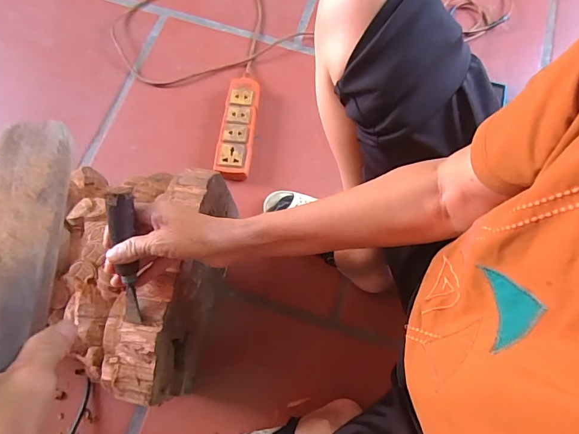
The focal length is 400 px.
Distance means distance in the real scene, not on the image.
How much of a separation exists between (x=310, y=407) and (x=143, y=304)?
326 millimetres

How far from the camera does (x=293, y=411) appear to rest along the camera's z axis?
62.1cm

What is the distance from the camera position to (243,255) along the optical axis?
0.41 m

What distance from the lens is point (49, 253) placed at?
300mm

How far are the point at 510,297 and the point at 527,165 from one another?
9.6cm

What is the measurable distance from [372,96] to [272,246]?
17.3cm

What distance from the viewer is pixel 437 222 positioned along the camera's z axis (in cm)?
38.3

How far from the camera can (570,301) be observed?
0.24 m

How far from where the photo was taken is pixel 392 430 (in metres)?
0.38

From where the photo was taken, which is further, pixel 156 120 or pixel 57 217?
pixel 156 120

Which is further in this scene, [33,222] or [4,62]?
[4,62]

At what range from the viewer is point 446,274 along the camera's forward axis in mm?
378

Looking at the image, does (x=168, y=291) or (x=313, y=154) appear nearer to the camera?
(x=168, y=291)

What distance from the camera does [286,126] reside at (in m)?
0.79

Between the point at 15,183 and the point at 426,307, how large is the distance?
0.36 m

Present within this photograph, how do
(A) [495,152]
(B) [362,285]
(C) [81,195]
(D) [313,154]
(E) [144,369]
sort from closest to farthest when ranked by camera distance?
(A) [495,152] < (E) [144,369] < (C) [81,195] < (B) [362,285] < (D) [313,154]

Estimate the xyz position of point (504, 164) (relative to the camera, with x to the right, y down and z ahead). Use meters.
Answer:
(0.160, -0.039, 0.293)

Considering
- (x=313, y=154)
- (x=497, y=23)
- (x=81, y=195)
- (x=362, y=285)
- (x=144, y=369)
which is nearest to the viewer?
(x=144, y=369)

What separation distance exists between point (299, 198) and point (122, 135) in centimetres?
35.7

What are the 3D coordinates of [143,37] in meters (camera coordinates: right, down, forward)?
(-0.303, -0.374, 0.849)

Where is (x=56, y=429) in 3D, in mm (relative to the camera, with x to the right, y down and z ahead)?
(-346, 316, 611)

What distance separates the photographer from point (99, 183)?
0.57 meters

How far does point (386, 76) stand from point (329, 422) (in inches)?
17.21
